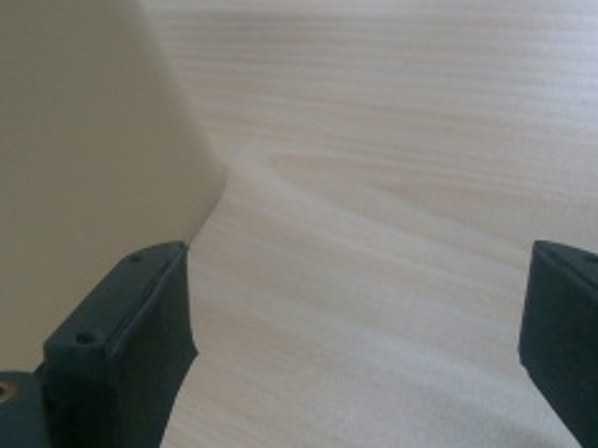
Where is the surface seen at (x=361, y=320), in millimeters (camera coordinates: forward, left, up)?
(164, -19, -29)

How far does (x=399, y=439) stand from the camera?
0.140 metres

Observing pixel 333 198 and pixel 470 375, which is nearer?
pixel 470 375

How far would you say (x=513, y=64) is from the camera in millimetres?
214

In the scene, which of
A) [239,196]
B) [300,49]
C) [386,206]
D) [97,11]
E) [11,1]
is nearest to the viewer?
[11,1]

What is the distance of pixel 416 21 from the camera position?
9.92 inches

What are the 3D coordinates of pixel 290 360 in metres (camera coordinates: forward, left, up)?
(0.163, 0.003, -0.041)

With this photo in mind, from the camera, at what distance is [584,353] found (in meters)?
0.081

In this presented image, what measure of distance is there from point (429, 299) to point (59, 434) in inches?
4.55

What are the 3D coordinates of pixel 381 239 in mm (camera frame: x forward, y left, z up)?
(181, -27, -5)

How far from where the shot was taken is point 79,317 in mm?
74

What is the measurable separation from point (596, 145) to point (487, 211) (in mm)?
43

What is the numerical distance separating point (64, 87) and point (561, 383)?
137 mm

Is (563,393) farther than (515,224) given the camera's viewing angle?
No

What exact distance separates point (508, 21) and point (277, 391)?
0.588 ft

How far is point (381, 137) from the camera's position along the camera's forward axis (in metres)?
0.210

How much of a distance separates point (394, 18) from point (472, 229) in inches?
5.14

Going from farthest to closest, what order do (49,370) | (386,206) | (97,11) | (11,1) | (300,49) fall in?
(300,49) → (386,206) → (97,11) → (11,1) → (49,370)

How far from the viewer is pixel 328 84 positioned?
242 millimetres

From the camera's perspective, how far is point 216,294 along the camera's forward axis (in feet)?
0.616

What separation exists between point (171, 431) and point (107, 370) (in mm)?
105

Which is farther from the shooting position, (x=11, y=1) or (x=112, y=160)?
(x=112, y=160)

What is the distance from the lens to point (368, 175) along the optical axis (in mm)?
200
